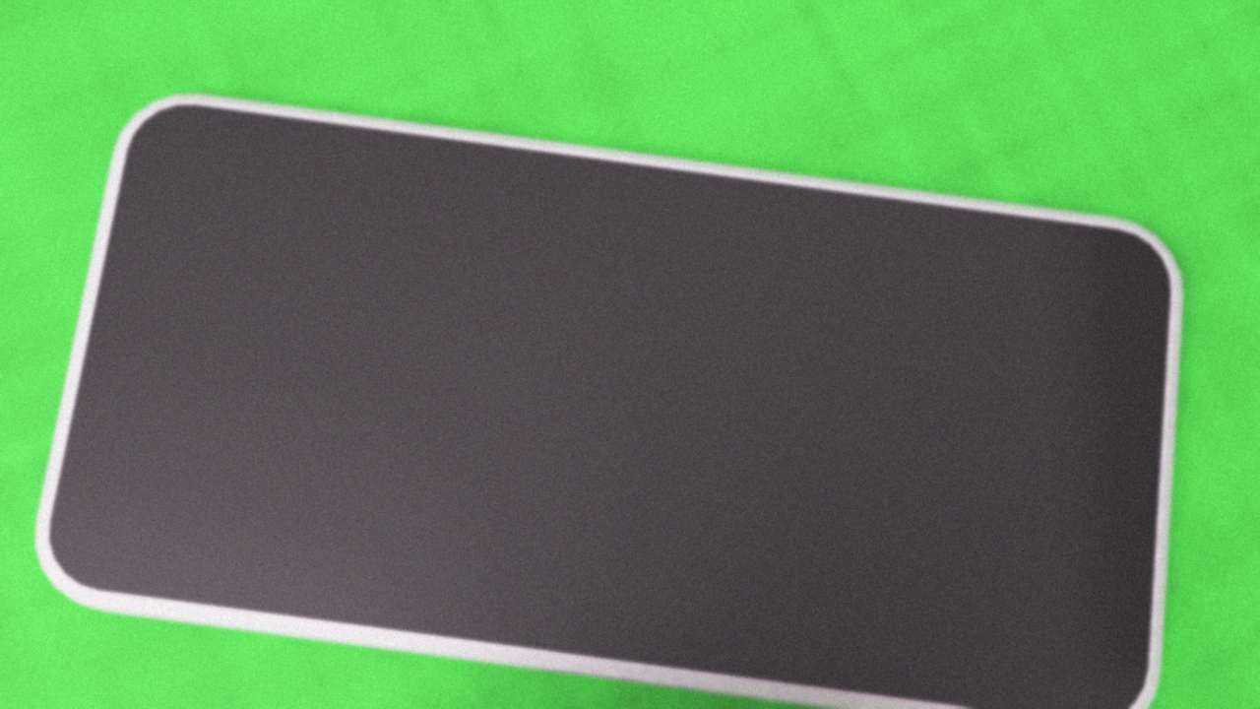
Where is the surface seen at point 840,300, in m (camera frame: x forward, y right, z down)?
(0.274, 0.030, -0.008)

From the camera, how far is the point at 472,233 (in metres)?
0.275

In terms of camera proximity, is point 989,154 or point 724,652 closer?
point 724,652

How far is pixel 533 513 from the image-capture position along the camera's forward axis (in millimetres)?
265

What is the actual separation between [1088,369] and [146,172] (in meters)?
0.138

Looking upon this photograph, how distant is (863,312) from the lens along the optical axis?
0.274 metres

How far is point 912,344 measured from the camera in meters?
0.273

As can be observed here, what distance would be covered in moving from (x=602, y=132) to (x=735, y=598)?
0.074 meters

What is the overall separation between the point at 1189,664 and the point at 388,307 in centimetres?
12.4

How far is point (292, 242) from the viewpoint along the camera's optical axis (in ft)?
0.898

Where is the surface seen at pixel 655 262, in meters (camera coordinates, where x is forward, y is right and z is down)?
(0.275, 0.004, -0.013)

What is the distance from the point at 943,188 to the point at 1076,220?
21mm

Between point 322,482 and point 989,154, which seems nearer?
point 322,482

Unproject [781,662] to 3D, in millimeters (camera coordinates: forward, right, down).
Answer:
(261, 21, 42)

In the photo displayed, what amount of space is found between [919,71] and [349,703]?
0.416 feet

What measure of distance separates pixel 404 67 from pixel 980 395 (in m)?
0.099

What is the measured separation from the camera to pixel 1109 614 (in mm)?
265

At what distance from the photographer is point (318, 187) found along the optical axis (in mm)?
276

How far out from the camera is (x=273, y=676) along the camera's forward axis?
0.875 ft

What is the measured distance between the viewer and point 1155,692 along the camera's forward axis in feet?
0.866
